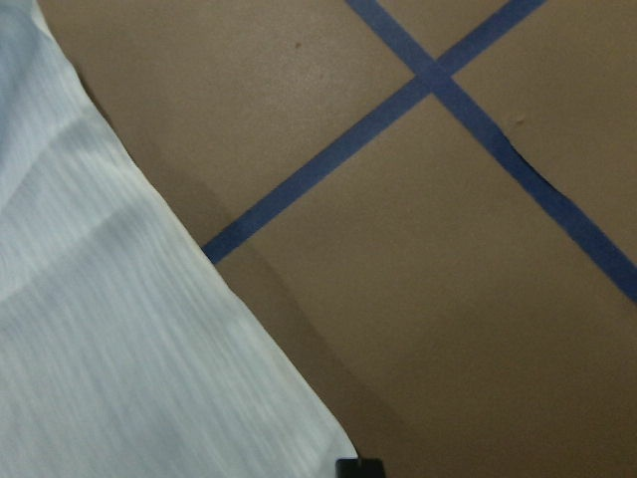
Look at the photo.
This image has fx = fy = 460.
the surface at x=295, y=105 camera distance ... 201 millimetres
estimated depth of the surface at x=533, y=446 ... 158 millimetres
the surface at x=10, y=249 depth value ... 210 millimetres
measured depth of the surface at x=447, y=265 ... 175 millimetres
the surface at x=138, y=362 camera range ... 184 millimetres
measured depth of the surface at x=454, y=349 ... 169 millimetres
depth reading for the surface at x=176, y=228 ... 194 millimetres
